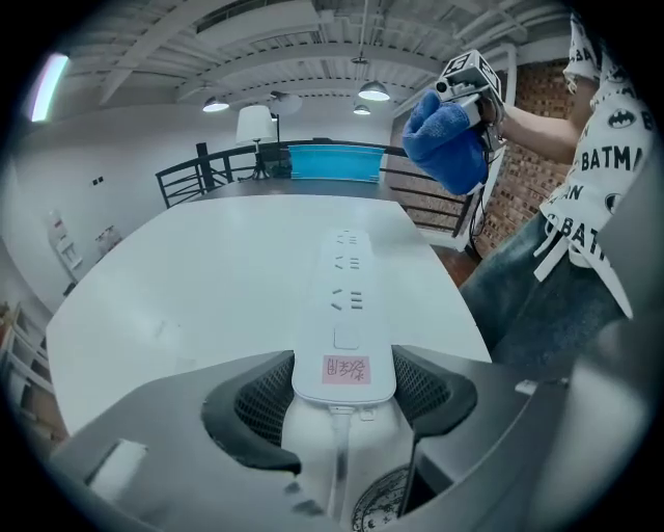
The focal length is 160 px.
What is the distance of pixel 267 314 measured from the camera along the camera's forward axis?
0.436 feet

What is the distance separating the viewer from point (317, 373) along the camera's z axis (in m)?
0.09

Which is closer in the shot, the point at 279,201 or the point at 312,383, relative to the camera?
the point at 312,383

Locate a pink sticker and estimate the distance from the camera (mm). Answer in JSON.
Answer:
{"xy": [343, 369], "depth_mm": 87}

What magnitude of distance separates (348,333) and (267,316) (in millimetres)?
75

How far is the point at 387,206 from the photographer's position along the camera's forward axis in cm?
36.1

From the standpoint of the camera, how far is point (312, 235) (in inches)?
9.54

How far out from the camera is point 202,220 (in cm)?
29.7

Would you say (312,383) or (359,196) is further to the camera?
(359,196)

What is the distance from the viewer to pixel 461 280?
4.073 feet

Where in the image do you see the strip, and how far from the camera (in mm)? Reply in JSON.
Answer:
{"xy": [346, 302], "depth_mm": 121}

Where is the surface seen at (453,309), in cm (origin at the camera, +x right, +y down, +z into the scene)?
(11.8, 4.1, 13.2)

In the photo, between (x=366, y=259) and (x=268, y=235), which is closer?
(x=366, y=259)

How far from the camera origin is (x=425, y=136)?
12.7cm

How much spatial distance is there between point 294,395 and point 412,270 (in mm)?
171

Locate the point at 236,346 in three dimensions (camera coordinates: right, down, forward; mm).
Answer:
(-81, 64, 107)

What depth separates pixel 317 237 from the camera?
236 millimetres

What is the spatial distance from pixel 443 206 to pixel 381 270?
6.734 feet

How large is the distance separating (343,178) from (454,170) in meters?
0.56
